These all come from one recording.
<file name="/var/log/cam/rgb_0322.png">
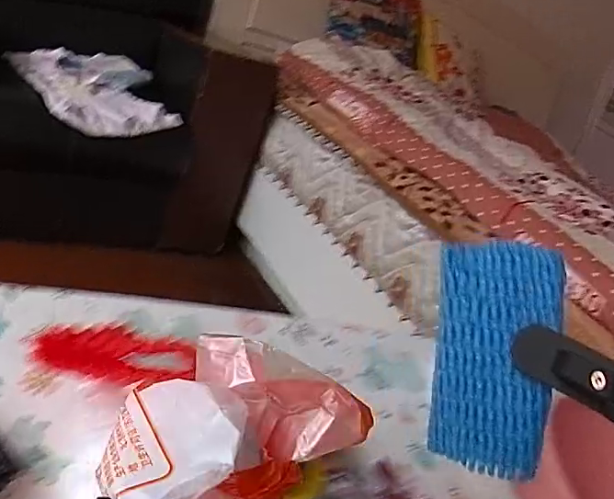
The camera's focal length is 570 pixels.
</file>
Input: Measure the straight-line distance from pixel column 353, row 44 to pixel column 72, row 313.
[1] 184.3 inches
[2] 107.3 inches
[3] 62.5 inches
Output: [3] 62.5 inches
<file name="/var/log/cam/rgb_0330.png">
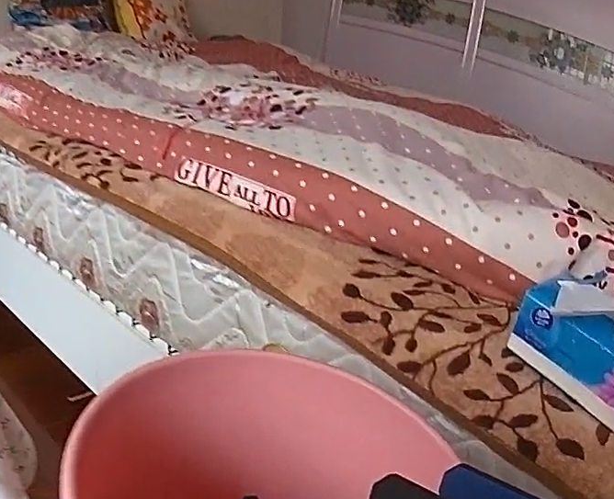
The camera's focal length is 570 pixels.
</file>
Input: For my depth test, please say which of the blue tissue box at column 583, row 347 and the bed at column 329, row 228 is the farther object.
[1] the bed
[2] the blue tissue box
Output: [1] the bed
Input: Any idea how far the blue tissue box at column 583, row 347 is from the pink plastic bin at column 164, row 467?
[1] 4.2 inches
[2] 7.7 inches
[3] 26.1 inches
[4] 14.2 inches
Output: [4] 14.2 inches
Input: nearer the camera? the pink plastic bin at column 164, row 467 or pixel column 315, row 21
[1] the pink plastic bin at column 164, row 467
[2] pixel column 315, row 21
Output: [1] the pink plastic bin at column 164, row 467
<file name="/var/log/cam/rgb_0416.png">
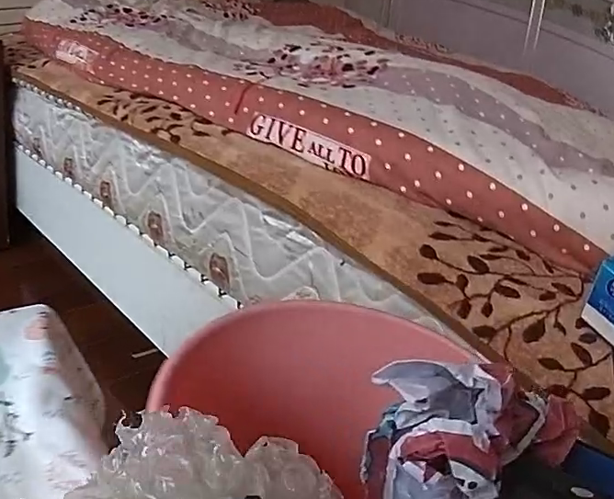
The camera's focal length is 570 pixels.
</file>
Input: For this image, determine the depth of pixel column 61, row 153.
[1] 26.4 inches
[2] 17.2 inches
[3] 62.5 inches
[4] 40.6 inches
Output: [4] 40.6 inches
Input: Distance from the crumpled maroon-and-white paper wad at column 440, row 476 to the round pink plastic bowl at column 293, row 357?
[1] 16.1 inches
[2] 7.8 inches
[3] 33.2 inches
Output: [2] 7.8 inches
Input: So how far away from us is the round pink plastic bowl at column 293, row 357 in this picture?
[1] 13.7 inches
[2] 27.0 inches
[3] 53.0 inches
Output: [1] 13.7 inches
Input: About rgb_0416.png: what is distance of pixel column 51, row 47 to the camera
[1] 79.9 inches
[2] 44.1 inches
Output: [2] 44.1 inches
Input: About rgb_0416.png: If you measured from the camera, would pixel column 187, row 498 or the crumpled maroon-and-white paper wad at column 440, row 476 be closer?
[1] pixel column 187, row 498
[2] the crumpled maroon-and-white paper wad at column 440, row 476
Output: [1] pixel column 187, row 498
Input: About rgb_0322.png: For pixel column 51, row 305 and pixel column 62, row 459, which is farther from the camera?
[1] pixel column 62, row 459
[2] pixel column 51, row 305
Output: [2] pixel column 51, row 305
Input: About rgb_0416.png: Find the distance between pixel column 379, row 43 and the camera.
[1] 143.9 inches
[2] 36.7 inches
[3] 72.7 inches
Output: [3] 72.7 inches
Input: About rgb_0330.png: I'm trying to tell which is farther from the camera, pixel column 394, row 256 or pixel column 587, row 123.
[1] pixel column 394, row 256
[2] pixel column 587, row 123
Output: [2] pixel column 587, row 123
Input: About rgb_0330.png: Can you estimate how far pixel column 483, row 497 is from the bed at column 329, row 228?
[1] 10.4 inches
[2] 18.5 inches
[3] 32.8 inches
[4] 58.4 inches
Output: [2] 18.5 inches
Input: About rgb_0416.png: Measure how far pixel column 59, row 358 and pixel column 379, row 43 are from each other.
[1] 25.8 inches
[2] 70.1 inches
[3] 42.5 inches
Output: [2] 70.1 inches
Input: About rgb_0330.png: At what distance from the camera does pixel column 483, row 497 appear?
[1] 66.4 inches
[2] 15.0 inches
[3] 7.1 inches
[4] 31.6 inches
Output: [3] 7.1 inches
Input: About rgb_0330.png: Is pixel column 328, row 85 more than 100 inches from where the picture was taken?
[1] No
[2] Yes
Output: [1] No
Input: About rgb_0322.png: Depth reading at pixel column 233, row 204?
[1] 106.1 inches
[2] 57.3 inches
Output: [2] 57.3 inches
